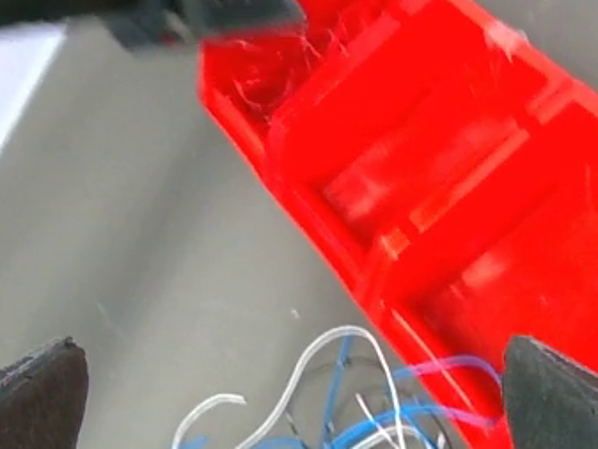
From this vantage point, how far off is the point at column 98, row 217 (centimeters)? ~62.6 centimeters
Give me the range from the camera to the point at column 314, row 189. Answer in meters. ~0.515 meters
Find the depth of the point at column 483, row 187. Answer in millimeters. ~392 millimeters
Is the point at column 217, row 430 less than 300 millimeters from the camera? nope
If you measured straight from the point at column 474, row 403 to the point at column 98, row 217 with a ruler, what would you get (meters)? ~0.389 meters
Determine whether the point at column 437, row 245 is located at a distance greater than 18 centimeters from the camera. yep
